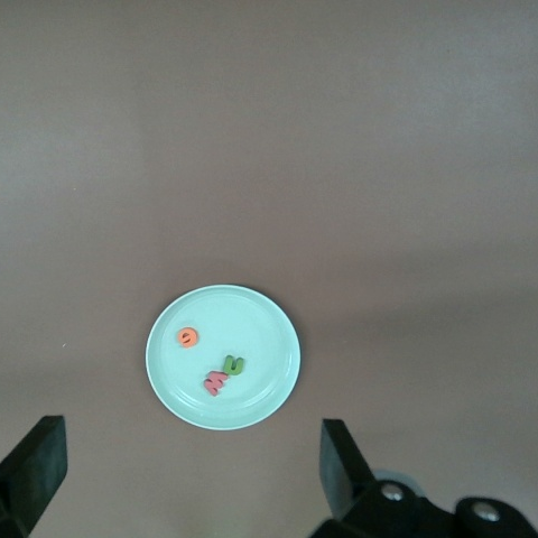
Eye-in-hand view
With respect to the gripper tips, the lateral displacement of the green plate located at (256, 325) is 5.4 cm to the right.
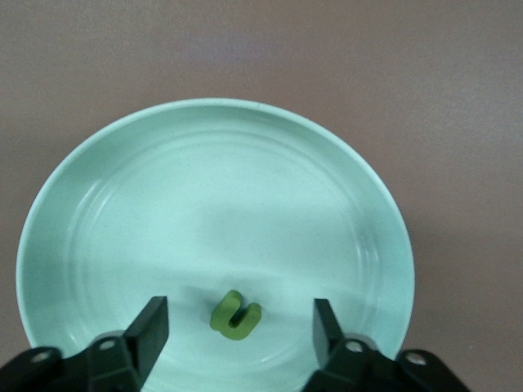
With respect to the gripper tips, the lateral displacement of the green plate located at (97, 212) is 7.6 cm to the left.
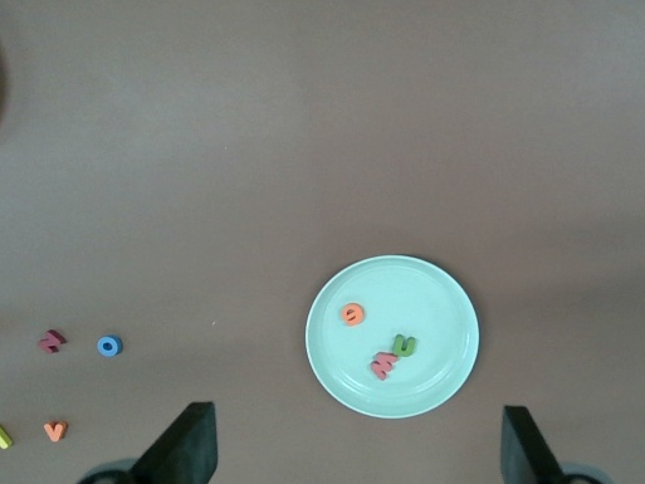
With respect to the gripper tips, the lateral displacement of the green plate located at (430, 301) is 5.5 cm to the right.
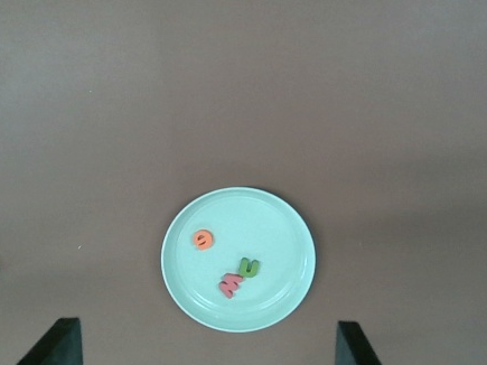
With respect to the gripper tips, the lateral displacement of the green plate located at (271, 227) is 5.4 cm to the right.
